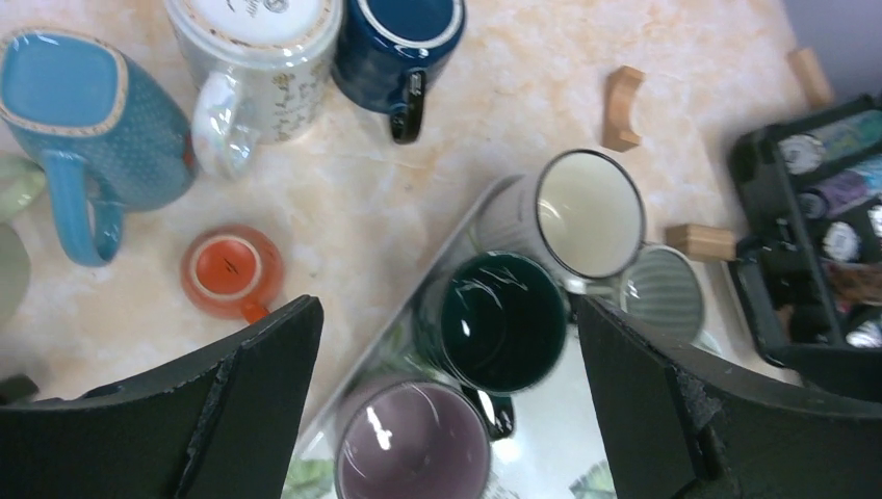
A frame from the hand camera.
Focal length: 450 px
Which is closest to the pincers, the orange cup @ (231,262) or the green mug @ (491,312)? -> orange cup
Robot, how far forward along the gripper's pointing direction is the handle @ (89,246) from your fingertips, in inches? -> 2.8
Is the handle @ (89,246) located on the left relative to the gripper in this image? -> Yes.
